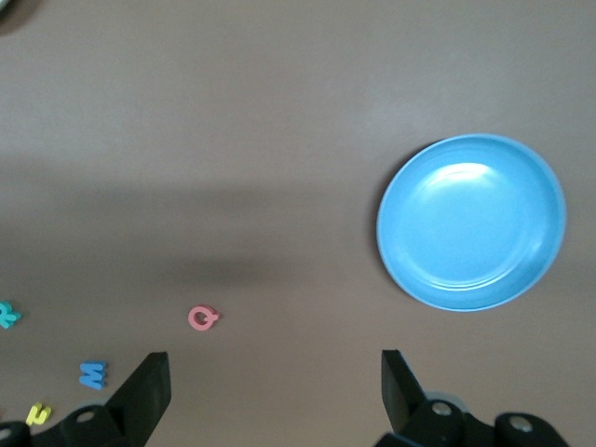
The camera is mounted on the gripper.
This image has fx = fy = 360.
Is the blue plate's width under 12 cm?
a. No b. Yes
a
